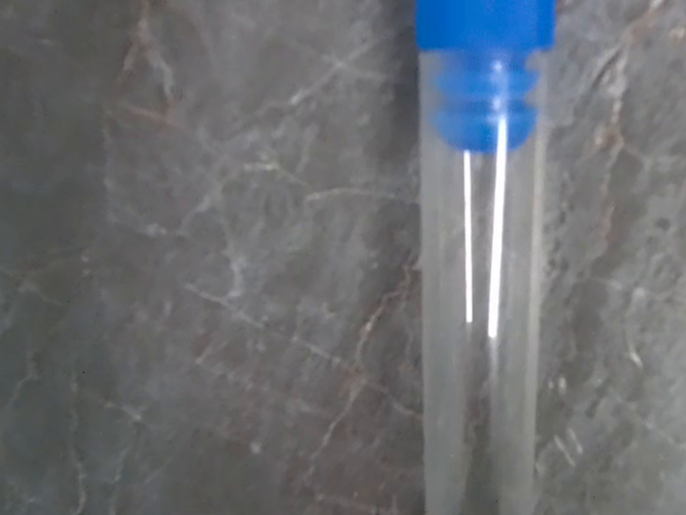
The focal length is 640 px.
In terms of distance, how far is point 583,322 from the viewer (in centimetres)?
8.0

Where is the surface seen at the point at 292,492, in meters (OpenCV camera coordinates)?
(-0.007, 0.034, 0.100)

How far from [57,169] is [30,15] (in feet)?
0.064

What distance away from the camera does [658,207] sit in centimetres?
7.4

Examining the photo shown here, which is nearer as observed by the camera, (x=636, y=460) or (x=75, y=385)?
(x=636, y=460)

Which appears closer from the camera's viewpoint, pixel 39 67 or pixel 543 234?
pixel 543 234

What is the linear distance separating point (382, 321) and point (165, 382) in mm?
36

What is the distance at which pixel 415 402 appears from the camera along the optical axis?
90mm

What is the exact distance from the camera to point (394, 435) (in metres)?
0.092

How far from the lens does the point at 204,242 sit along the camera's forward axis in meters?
0.096

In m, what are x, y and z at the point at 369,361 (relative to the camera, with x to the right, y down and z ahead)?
(0.005, 0.014, 0.091)

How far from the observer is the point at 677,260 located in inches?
2.92

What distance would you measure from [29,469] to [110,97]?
0.192 feet

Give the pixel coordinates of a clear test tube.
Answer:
[484,366]

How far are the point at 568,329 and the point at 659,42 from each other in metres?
0.036

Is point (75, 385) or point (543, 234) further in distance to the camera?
point (75, 385)

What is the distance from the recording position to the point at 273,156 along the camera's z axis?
90mm

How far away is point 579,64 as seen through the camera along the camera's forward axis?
0.074 m
